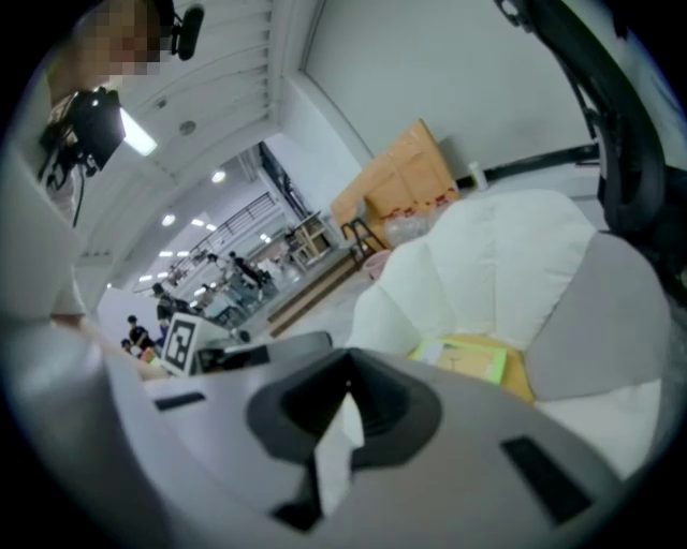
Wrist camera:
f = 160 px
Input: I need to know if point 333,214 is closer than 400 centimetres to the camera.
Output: yes
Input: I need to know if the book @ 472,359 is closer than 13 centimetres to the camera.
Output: no
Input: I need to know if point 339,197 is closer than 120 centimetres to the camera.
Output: no
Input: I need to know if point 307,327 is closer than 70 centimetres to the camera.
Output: no
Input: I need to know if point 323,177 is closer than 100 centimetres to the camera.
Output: no
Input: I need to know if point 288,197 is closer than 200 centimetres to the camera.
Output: no
